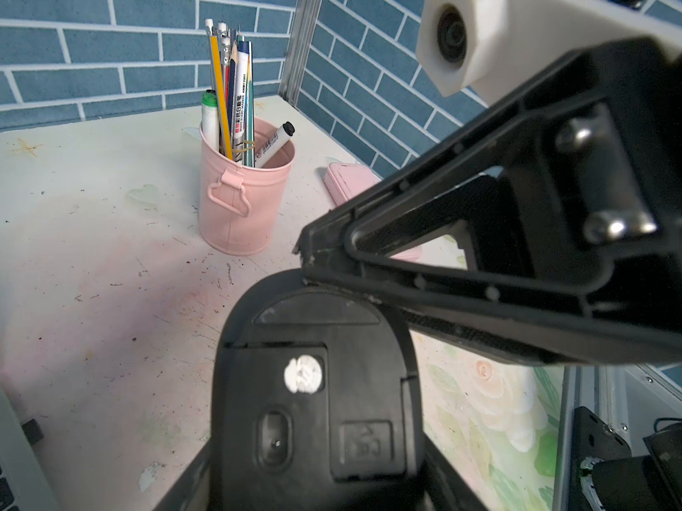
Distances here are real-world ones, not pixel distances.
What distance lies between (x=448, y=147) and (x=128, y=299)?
0.290 meters

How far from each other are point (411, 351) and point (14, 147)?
465 millimetres

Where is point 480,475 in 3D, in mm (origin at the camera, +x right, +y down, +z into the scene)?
(140, 210, 291)

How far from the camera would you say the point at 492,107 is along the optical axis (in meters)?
0.077

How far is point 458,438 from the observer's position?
306mm

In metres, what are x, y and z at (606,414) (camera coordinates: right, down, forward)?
(0.362, 0.205, 0.412)

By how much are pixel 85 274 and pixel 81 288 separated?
1.6 cm

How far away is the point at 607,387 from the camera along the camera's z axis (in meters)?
0.449

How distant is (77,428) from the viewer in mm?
184

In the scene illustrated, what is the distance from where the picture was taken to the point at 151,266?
279mm

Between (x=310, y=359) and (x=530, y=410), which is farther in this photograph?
(x=530, y=410)

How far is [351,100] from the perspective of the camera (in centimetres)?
61.8

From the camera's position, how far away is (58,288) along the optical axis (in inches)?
9.13

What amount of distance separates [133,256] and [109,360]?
0.337 ft

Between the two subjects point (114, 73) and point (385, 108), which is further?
point (385, 108)

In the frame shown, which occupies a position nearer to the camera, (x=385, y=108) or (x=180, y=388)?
(x=180, y=388)

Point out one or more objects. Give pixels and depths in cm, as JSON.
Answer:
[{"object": "receiver", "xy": [31, 429], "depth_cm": 17.3}, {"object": "black mouse", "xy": [316, 353], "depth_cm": 6.6}]

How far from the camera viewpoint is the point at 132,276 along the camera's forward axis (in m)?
0.265
